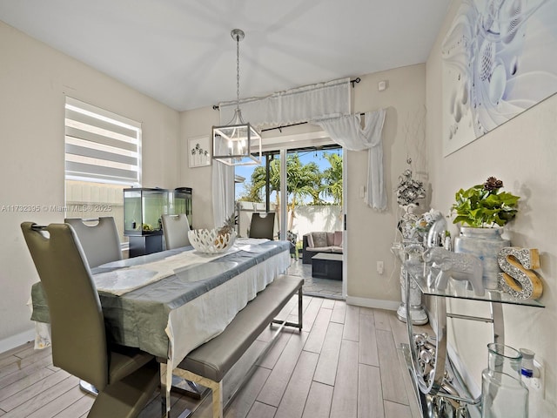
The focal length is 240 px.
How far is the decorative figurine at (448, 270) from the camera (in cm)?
104.7
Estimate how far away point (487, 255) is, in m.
1.082
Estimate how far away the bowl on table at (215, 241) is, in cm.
200.6
